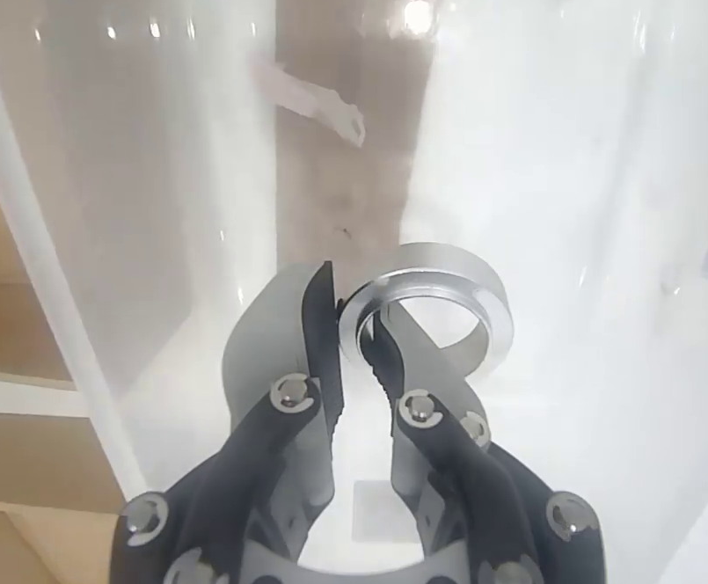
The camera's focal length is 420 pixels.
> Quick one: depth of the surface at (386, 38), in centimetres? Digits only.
16.2
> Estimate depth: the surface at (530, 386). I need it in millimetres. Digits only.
230
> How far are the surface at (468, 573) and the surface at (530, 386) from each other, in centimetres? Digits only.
18.9
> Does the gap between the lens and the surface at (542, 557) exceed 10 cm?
No
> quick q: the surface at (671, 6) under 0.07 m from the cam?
No
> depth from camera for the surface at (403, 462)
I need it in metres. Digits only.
0.089
